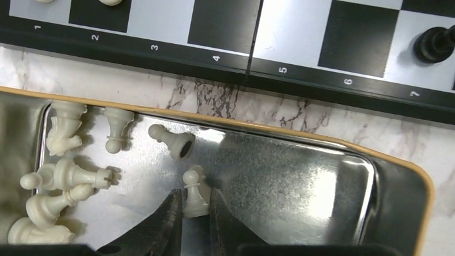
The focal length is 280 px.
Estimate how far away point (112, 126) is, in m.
0.15
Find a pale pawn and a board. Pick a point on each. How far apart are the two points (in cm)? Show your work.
Pale pawn: pixel (25, 234), depth ≈ 15.7 cm
Board: pixel (318, 49), depth ≈ 13.6 cm
Gap across the image ≈ 18.2 cm
Depth gap = 15.7 - 13.6 = 2.1 cm
Total distance = √(gap across the image² + depth gap²) = √(18.2² + 2.1²) = 18.3 cm
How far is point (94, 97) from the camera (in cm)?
16.3
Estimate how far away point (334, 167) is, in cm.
15.3
